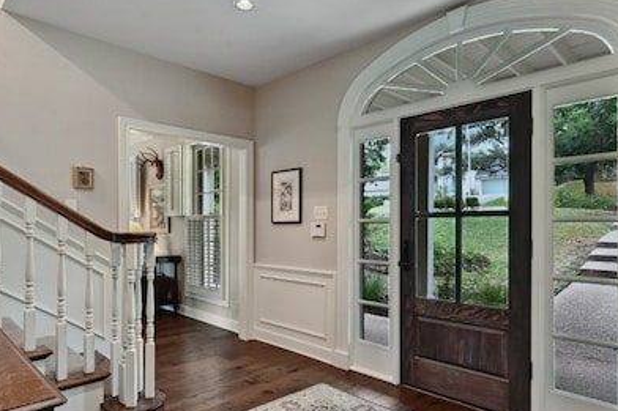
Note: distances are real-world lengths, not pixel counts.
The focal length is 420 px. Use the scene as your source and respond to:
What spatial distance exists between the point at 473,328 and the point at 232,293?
2.82 metres

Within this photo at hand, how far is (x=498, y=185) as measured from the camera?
2.66 metres

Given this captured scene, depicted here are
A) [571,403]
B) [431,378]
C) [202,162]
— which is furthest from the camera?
[202,162]

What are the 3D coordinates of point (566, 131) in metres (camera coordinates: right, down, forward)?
(1.44, -0.41, 2.42)

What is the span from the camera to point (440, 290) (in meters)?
2.91

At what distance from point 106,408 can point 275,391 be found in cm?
115

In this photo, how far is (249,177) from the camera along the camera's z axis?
4.29m

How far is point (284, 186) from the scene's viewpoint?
400cm

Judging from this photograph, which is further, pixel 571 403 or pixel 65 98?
pixel 65 98

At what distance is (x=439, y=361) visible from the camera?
9.43ft

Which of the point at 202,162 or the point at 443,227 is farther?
the point at 202,162

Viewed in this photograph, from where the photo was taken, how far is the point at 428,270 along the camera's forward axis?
2978 millimetres

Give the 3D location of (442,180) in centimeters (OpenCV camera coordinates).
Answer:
(92, -17, 294)

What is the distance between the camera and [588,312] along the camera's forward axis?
2.31 m

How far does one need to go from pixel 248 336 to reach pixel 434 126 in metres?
2.72

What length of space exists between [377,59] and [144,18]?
1703 millimetres

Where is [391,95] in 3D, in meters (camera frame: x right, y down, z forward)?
(0.63, -0.84, 3.28)

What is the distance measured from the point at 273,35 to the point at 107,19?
3.83 ft

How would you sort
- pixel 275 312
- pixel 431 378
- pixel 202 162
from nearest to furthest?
1. pixel 431 378
2. pixel 275 312
3. pixel 202 162

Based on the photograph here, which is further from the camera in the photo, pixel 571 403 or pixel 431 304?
pixel 431 304

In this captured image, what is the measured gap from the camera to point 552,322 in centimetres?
241

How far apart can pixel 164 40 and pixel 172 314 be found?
11.6 feet

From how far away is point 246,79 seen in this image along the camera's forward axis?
163 inches
